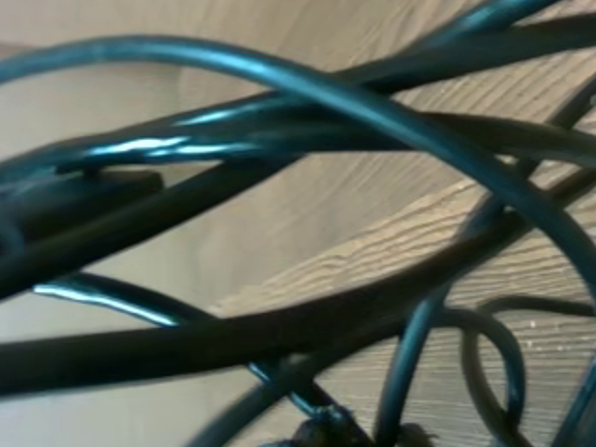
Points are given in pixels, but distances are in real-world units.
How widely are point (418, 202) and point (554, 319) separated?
12.7 cm

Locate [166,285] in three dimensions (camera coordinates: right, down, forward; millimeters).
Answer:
(-194, 94, 948)

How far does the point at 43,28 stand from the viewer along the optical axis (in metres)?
0.86

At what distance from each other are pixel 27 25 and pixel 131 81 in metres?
0.19

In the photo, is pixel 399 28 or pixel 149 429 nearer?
pixel 399 28

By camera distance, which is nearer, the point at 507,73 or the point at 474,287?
the point at 507,73

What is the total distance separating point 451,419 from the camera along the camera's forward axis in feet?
1.17

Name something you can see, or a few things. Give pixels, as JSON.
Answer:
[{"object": "cables", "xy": [401, 272]}]

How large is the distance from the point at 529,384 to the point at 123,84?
862 millimetres

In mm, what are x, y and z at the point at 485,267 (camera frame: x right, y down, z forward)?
(102, 24, 318)

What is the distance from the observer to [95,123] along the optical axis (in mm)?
970

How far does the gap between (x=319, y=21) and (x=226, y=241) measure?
0.36 m

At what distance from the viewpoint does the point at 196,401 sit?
91.1 cm

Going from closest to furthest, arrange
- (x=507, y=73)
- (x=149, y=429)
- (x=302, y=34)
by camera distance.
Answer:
(x=507, y=73)
(x=302, y=34)
(x=149, y=429)

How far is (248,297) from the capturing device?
0.72 metres

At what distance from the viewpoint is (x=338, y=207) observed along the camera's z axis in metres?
0.48

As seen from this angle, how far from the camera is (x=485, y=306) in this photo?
12.64 inches

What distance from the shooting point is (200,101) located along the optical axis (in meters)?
0.91
